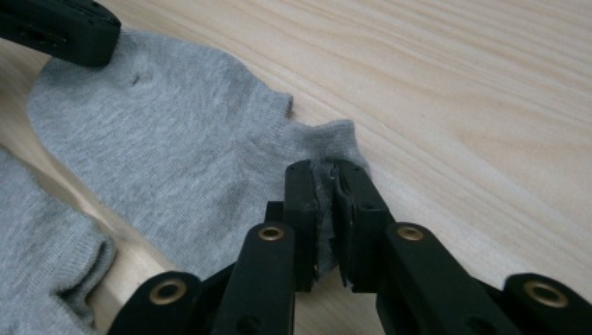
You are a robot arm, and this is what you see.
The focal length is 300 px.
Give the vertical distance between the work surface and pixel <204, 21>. It's 0 millimeters up.
